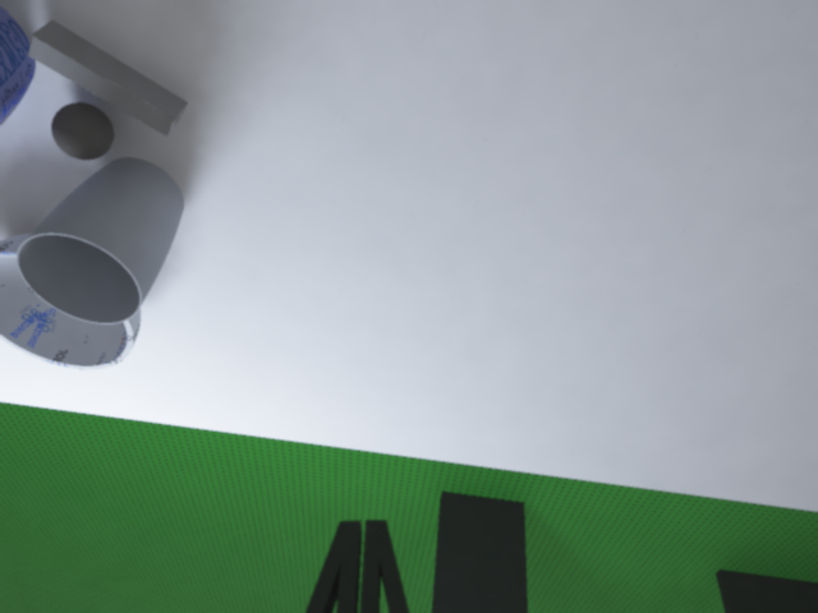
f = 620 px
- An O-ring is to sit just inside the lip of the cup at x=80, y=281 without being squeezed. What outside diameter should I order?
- 81 mm.
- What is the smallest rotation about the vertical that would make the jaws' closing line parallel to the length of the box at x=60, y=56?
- 36 deg.
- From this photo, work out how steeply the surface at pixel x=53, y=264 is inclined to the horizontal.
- 88 deg.
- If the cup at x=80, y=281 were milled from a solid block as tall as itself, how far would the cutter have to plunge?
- 101 mm.
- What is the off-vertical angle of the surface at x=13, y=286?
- 34 deg.
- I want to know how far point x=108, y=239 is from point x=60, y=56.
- 119 mm.
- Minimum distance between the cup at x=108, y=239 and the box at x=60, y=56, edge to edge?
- 46 mm.
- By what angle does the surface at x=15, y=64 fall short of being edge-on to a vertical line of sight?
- 8 deg.
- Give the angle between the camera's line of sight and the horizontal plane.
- 45 deg.
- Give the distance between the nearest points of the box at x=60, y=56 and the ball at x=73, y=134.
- 19 mm.
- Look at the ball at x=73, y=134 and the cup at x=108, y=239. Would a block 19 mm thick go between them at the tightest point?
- No.
